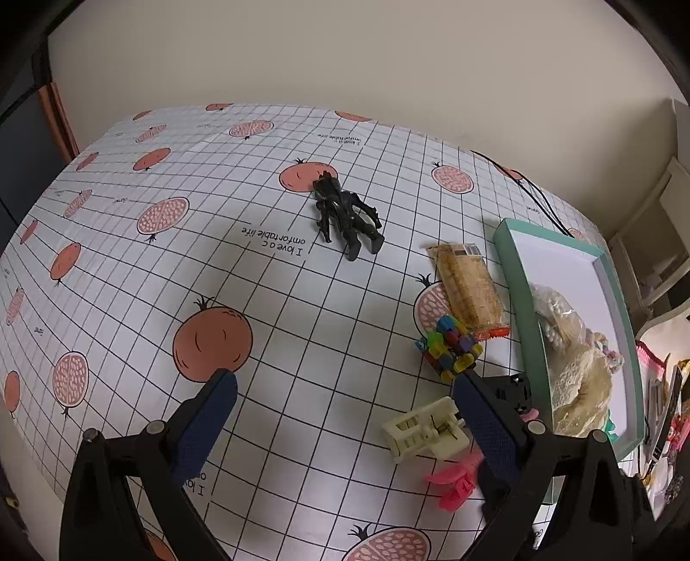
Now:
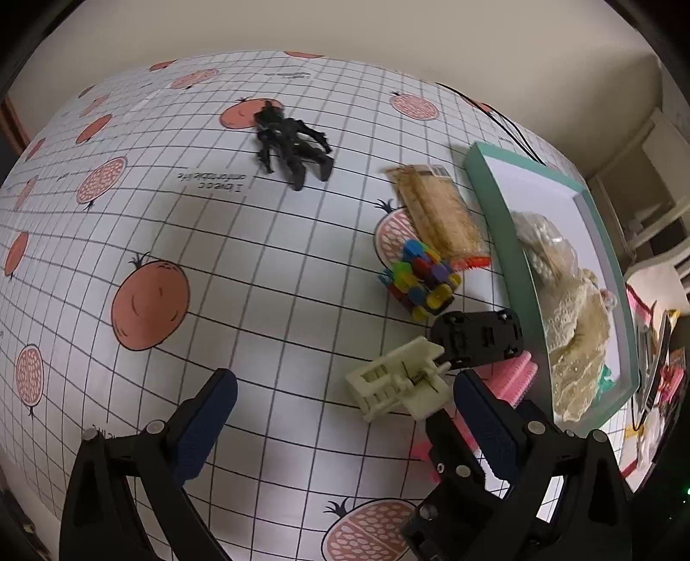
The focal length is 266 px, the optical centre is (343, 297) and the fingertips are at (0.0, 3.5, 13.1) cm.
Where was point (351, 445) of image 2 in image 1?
[380, 480]
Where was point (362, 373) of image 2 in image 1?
[396, 423]
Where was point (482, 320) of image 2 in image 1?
[497, 383]
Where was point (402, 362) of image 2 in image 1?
[431, 416]
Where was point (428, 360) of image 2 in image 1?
[451, 414]
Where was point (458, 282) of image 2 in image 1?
[480, 351]
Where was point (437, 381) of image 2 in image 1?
[457, 431]
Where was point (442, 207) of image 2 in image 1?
[472, 284]
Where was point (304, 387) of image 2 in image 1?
[346, 429]
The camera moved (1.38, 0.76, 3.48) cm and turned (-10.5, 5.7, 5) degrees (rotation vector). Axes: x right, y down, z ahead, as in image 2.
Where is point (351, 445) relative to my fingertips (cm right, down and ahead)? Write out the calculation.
In image 1: (380, 480)
Lens distortion: too large to triangulate
Estimated depth ~ 13.8 cm
Right of the camera ~ 0.5 cm
Down from the camera ~ 8.7 cm
From the fingertips = (right, down, depth) - fingertips = (0.5, 8.7, 13.8) - (0.0, 3.5, 13.1) = (0.5, 5.2, 0.7) cm
If I closed now, would that point be between the fingertips? no
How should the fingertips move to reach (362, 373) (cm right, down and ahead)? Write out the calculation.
In image 1: (396, 423)
Lens distortion: too large to triangulate
Estimated depth ~ 12.1 cm
Right of the camera = (x - centre x) * depth / focal length = (362 - 343) * 12.1 / 266 = 0.9 cm
Down from the camera = (y - centre y) * depth / focal length = (373 - 297) * 12.1 / 266 = 3.5 cm
From the fingertips = (right, down, depth) - fingertips = (0.9, 3.5, 12.1) - (0.0, 3.5, 13.1) = (0.9, 0.0, -1.0) cm
If I closed now, would that point be between the fingertips? yes
